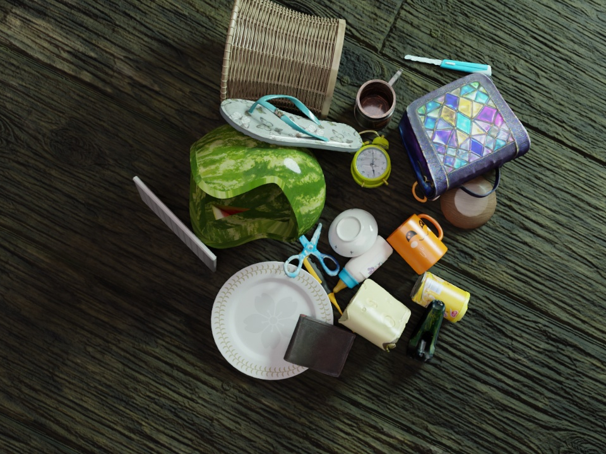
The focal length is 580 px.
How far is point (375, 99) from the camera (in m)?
1.10
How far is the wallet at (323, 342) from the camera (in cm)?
115.2
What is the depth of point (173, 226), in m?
1.11
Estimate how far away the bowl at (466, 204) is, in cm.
118.0
